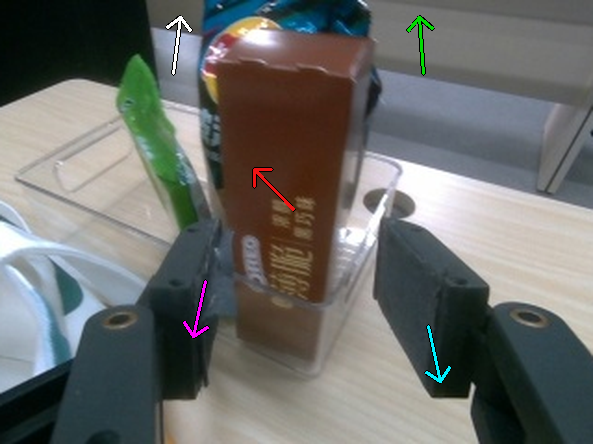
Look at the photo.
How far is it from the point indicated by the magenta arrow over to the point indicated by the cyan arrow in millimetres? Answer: 47 mm
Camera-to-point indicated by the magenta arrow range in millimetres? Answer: 71 mm
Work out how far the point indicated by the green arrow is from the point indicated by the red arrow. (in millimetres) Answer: 1443 mm
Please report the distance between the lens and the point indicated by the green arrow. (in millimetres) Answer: 1382 mm
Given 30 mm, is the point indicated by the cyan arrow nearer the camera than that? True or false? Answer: false
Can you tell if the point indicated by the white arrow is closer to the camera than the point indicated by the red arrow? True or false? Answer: false
